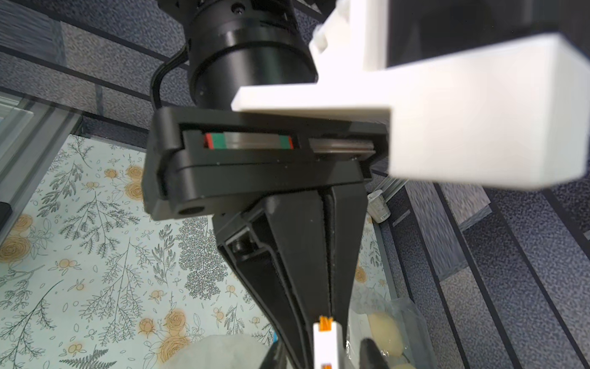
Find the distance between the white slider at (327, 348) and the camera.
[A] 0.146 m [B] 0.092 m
B
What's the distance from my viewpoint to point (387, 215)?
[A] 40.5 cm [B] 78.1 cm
B
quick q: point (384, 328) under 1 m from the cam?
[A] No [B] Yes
B
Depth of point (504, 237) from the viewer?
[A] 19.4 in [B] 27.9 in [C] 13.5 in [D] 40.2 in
A
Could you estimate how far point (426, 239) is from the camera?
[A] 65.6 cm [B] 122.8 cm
A
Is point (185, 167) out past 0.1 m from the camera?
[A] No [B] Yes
A
